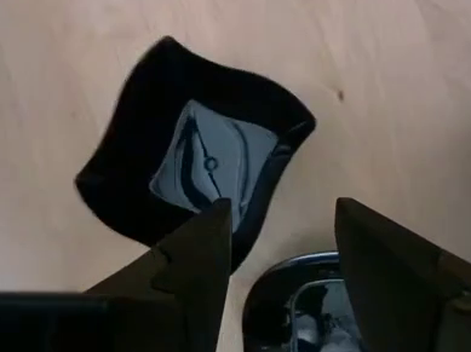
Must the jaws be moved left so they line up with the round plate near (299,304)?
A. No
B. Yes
A.
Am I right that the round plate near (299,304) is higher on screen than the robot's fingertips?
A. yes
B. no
B.
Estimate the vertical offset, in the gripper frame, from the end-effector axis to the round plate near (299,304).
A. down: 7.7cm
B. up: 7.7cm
A.
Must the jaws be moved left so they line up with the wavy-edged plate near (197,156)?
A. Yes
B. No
A.
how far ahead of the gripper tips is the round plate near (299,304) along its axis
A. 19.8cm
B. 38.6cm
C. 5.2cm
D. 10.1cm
C.
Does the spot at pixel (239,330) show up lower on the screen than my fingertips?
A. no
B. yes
B.
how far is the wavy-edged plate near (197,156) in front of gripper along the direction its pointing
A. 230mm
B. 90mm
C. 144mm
B.
